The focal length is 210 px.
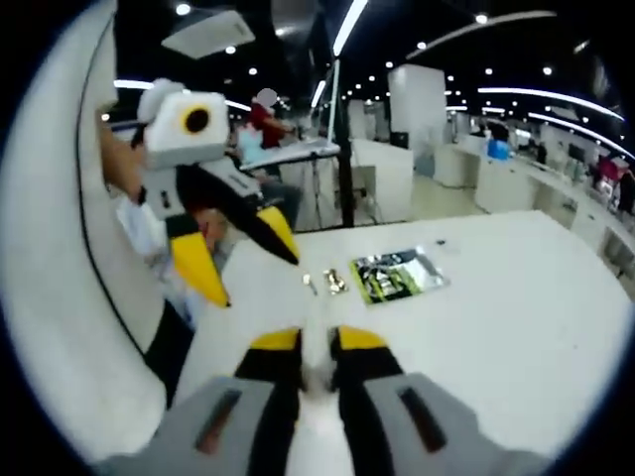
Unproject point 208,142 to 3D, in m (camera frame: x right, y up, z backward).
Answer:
(-0.095, 0.081, -0.149)

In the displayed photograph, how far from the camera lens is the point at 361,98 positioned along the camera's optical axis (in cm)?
436.1

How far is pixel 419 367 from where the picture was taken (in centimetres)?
18.5

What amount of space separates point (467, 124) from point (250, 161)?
209.63 inches

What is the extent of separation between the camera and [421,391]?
0.151 ft

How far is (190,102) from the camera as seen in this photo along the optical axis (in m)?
0.12

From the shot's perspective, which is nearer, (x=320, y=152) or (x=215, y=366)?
(x=215, y=366)

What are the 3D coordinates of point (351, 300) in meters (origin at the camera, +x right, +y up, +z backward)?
(0.050, -0.098, -0.298)

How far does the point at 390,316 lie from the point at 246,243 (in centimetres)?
36.4

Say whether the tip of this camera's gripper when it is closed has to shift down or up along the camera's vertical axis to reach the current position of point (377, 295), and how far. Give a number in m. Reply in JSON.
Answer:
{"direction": "down", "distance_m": 0.036}

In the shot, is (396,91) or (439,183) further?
(396,91)

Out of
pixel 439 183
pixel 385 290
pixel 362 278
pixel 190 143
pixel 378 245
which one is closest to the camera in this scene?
pixel 190 143

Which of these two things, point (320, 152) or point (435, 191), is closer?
point (320, 152)

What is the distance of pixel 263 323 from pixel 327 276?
138 millimetres

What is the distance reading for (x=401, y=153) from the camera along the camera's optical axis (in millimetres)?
1713

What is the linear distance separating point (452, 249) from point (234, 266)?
46.2 cm

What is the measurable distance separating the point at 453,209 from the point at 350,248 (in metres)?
2.50

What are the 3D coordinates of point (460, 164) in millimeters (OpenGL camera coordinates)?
(2375, 1191, -2723)

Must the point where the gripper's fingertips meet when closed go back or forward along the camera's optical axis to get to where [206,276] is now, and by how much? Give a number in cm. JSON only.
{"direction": "back", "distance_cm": 2.3}

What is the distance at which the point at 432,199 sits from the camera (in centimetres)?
257.2

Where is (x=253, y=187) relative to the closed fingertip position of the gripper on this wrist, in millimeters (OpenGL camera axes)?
(-68, 97, -45)

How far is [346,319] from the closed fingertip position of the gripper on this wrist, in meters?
0.16

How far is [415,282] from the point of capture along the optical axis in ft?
1.02

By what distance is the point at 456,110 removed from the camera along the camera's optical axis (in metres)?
3.47

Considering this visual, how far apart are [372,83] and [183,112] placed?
5.64 metres

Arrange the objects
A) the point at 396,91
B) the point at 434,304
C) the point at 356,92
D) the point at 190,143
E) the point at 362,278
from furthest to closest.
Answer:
the point at 356,92 → the point at 396,91 → the point at 362,278 → the point at 434,304 → the point at 190,143

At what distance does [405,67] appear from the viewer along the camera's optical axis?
9.724 ft
